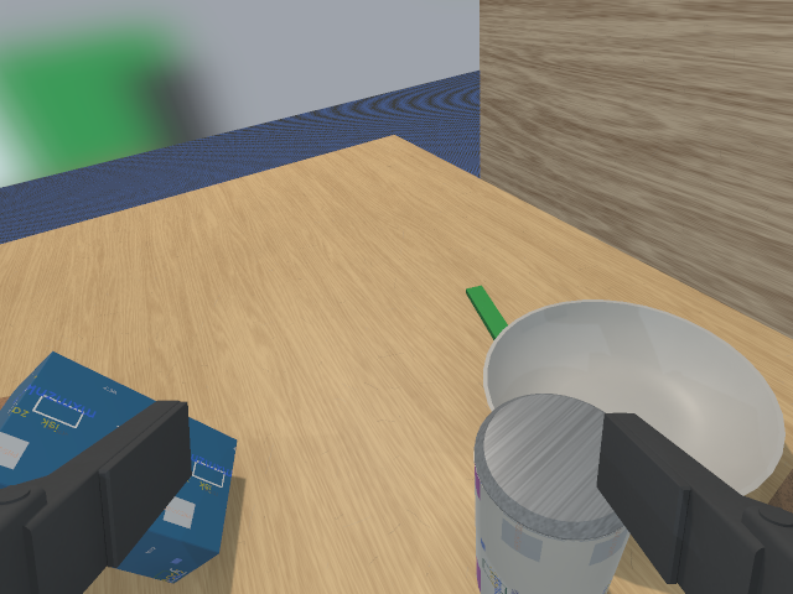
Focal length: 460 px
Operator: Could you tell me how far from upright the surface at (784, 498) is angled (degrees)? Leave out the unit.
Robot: 0
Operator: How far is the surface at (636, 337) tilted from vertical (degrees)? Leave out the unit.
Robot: 48
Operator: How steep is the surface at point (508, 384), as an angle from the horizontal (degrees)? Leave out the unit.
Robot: 42
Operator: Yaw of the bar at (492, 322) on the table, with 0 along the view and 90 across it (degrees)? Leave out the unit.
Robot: 8
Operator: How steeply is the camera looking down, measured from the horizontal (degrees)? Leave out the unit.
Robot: 37
